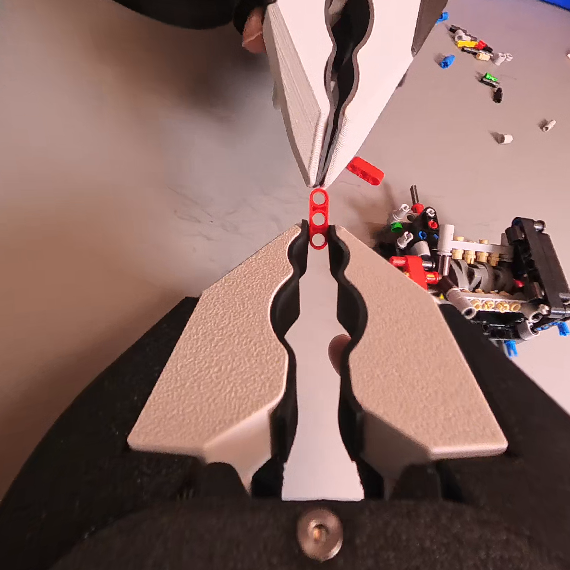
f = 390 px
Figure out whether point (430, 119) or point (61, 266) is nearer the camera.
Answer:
Point (61, 266)
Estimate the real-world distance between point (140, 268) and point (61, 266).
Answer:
Roughly 3.3 cm
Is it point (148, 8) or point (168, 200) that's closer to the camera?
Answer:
Point (168, 200)
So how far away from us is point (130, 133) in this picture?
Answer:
Roughly 22.5 cm
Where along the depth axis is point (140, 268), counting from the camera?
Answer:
Roughly 19.4 cm
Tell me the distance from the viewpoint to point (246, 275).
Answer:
Roughly 10.5 cm
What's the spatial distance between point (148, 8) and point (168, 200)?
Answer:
Roughly 15.7 cm
